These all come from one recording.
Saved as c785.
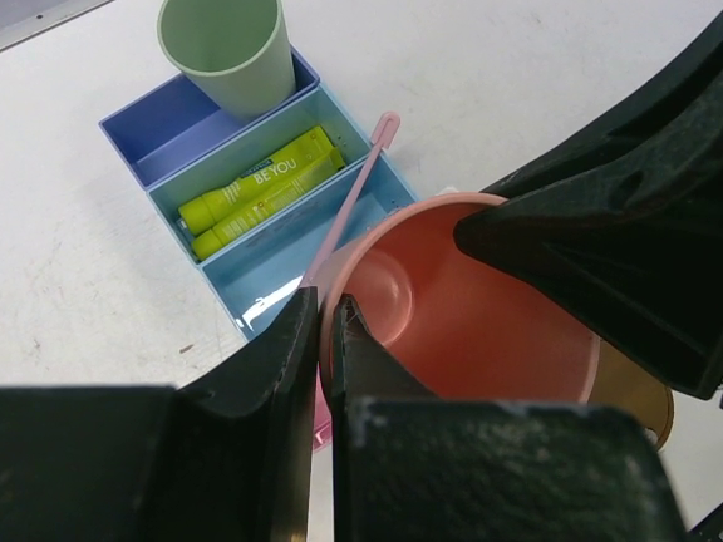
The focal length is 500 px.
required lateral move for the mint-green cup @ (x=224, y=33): left
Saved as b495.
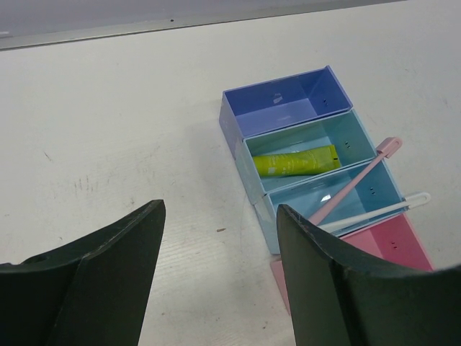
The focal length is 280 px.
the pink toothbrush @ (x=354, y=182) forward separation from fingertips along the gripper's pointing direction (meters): 0.147
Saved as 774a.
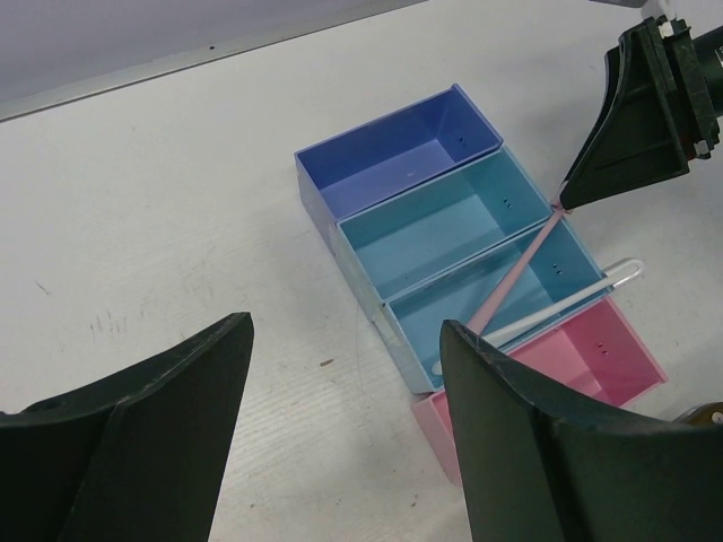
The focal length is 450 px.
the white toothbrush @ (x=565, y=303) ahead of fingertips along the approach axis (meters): 0.125
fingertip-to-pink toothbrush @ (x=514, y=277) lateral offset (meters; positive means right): 0.130
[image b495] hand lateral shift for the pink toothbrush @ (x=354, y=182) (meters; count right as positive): 0.165
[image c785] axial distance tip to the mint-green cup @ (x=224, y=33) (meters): 0.296
